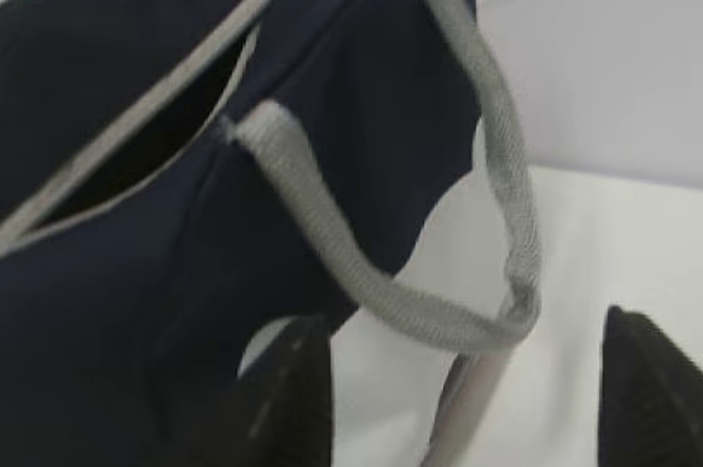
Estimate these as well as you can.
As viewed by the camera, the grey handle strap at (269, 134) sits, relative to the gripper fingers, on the left.
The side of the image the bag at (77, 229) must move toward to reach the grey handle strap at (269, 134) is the right.
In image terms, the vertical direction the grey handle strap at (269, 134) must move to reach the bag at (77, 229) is down.
